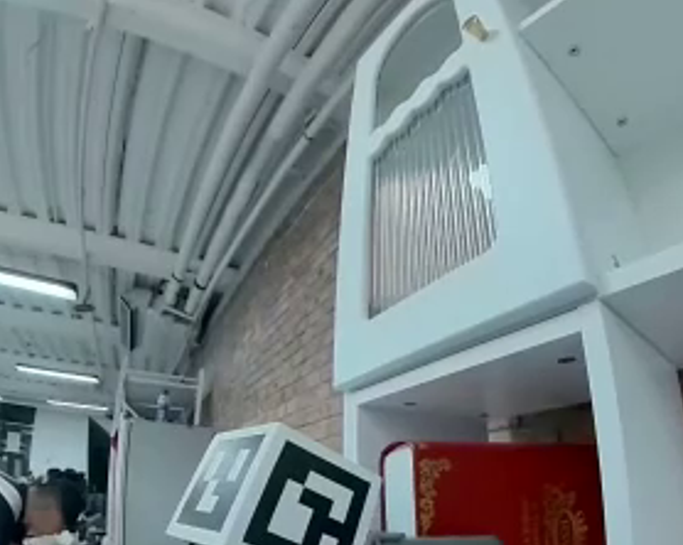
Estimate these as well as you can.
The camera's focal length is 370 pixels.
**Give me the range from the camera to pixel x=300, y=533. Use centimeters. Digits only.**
13.7

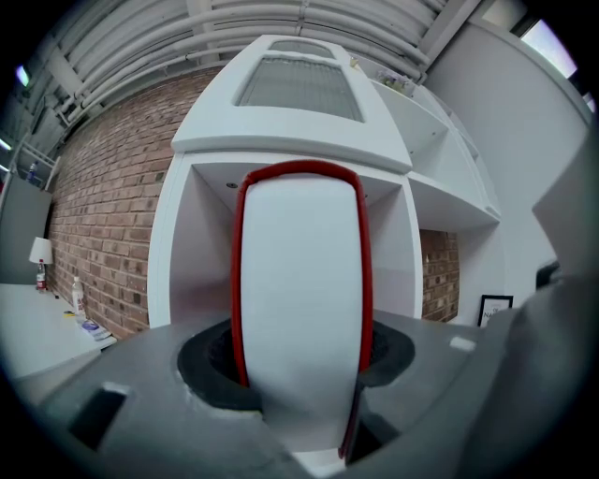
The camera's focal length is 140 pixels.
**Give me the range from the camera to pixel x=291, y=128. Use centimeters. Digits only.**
12.7

